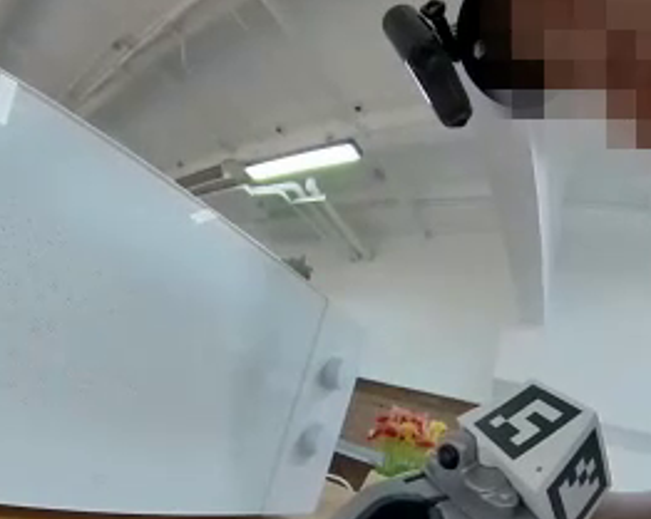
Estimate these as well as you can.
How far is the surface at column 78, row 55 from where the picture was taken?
Approximately 3.430 metres

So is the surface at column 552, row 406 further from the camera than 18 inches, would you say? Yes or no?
No

